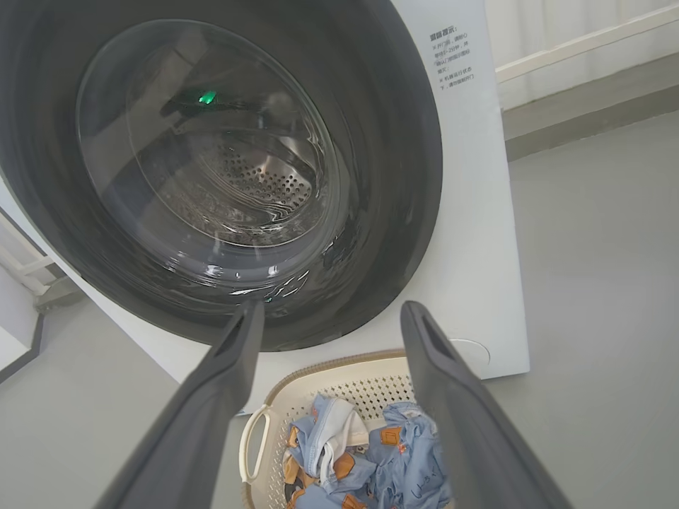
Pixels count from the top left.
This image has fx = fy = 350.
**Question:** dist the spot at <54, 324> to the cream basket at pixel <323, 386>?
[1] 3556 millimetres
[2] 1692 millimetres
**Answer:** 2

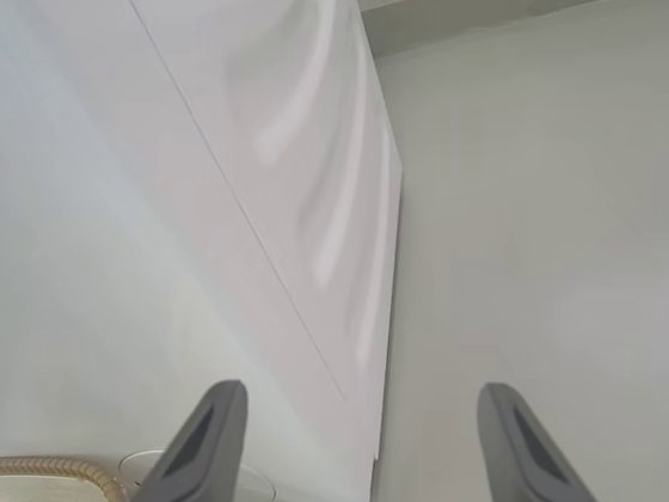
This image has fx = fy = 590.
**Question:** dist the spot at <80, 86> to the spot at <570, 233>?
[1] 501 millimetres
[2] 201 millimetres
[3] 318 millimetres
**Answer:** 1

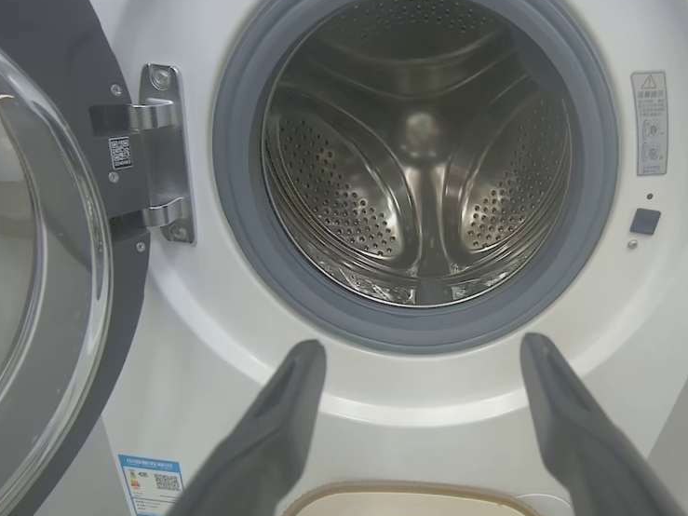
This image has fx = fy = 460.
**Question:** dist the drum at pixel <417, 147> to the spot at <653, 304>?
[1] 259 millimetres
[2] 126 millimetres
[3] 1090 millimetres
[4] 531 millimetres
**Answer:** 1

